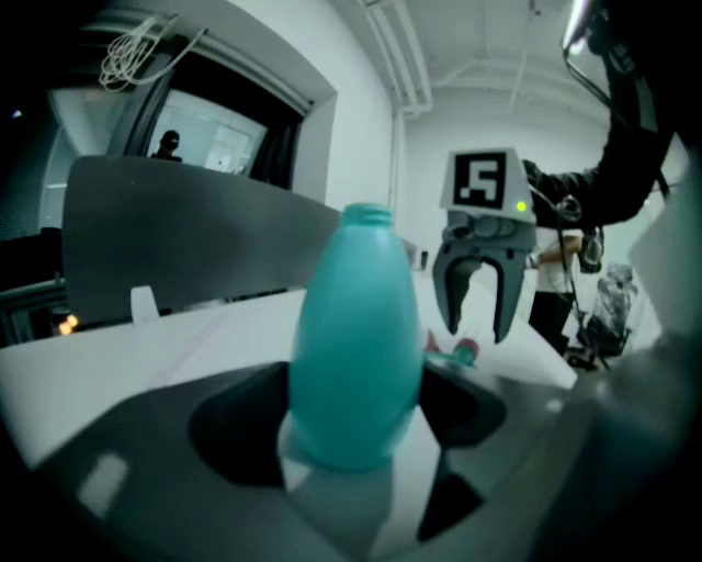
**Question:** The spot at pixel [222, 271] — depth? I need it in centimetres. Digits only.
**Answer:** 26.0

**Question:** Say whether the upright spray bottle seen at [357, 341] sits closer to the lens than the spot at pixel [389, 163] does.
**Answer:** yes

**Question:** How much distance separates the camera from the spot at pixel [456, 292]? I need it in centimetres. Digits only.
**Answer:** 18.8

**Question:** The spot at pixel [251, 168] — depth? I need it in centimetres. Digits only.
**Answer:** 82.8

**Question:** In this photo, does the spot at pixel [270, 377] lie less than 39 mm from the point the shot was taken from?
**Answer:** no

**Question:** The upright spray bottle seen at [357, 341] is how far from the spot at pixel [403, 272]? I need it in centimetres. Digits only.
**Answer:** 3.2

